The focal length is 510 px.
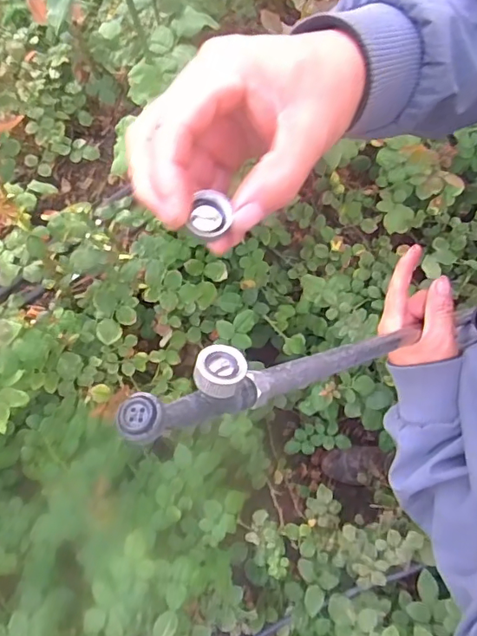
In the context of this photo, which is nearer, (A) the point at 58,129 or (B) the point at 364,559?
(B) the point at 364,559

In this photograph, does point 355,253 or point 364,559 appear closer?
point 364,559

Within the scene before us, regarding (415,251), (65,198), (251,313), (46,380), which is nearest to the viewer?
(415,251)

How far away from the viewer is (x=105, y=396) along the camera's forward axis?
0.97m

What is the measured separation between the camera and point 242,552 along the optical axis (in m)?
1.10

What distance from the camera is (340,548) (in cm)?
101.9

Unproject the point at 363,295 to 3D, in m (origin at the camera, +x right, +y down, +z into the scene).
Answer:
(0.268, -0.050, 1.064)

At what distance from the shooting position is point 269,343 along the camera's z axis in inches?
45.81

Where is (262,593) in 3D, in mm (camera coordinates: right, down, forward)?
(55, 616, 1162)

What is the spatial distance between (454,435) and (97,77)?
101.5 cm

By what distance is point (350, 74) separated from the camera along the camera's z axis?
0.24 metres

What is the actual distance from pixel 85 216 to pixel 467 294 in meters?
0.79

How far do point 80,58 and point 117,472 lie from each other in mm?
808

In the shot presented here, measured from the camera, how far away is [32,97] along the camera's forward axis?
3.624 ft

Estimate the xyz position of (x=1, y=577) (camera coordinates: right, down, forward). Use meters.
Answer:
(-0.463, 0.507, 1.042)

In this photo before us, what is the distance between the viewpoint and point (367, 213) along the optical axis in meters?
1.07

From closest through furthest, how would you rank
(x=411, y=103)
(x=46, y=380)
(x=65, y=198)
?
(x=411, y=103), (x=46, y=380), (x=65, y=198)

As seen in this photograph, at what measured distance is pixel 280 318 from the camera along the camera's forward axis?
106.2 centimetres

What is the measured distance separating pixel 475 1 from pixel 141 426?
1.046ft

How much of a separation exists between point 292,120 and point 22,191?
670 mm

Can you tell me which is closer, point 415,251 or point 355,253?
point 415,251

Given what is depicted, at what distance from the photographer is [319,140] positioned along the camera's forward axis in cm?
23.3

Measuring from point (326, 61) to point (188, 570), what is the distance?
86.1cm
